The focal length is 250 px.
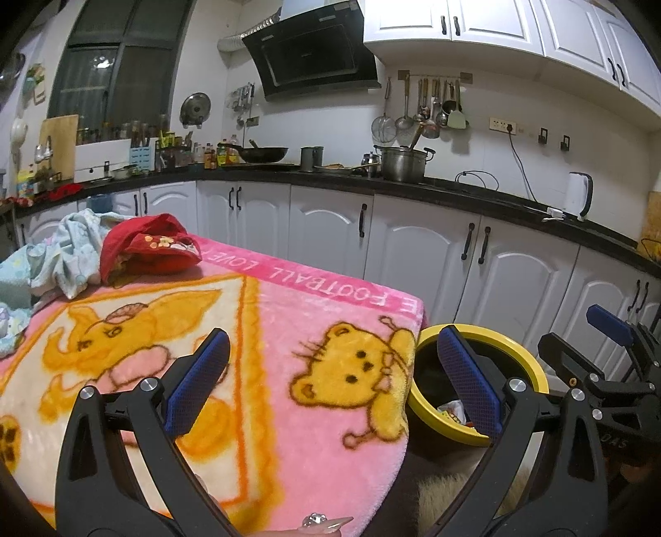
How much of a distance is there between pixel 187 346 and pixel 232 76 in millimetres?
2485

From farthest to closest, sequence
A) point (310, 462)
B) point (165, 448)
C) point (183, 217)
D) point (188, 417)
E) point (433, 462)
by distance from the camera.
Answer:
point (183, 217), point (433, 462), point (310, 462), point (188, 417), point (165, 448)

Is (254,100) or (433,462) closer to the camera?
(433,462)

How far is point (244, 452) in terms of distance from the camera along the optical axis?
15.8 cm

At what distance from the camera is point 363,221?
3.098 ft

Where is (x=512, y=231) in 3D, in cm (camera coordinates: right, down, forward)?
(58.3, -9.9, 66.4)

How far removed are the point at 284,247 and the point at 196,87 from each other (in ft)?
5.91

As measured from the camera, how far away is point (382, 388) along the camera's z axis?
24.4 centimetres

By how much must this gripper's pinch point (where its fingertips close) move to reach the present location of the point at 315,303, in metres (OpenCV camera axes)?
(-0.024, 0.031, 0.278)

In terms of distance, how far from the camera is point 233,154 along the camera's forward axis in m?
1.73

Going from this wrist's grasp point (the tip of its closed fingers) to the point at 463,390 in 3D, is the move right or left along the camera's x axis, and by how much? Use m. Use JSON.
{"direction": "right", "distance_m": 0.052}

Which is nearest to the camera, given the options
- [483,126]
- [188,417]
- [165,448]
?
[165,448]

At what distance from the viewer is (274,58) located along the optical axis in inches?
50.64

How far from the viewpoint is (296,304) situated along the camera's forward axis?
1.306 ft

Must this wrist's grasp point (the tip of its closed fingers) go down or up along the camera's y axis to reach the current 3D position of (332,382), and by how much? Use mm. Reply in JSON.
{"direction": "down", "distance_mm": 93}

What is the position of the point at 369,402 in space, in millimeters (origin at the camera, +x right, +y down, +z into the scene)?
(39, 140, 226)

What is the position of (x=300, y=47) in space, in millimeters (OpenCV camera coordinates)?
(-184, -1338, 1153)

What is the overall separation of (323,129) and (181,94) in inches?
52.94

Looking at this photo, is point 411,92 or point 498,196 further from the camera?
point 411,92

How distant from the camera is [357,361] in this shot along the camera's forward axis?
0.28 meters

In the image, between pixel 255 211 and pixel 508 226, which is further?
pixel 255 211

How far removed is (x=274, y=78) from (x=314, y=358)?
1869 mm

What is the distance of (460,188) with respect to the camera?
110.5cm

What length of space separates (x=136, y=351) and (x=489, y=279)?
0.94m

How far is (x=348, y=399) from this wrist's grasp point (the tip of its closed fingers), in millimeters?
142

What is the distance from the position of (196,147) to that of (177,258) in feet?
6.16

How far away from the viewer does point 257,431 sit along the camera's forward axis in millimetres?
182
